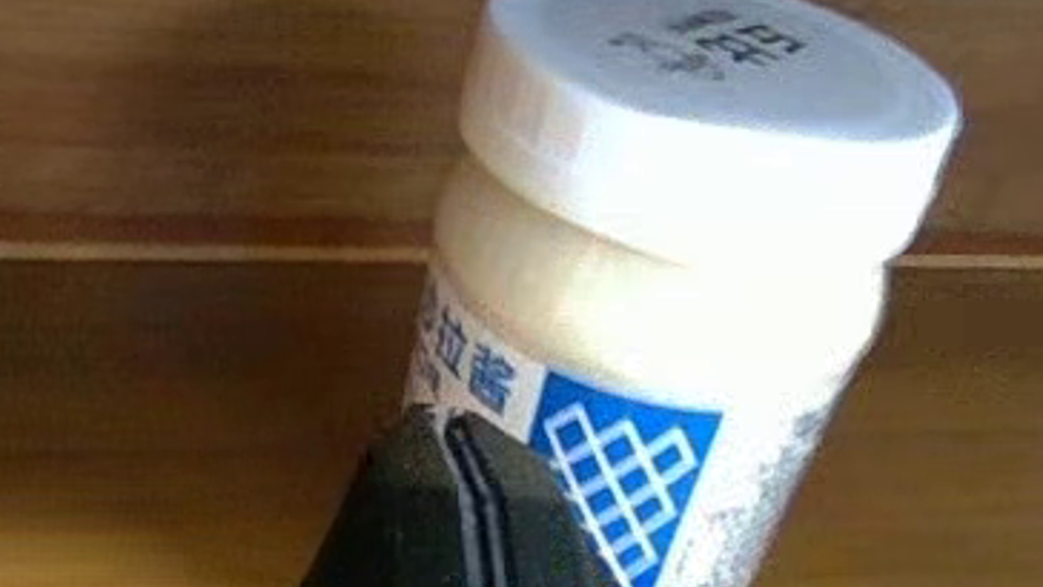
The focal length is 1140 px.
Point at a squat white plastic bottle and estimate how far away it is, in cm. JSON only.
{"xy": [694, 176], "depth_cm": 12.3}
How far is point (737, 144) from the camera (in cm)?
12.1
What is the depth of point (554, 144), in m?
0.128
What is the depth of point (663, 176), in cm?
12.4
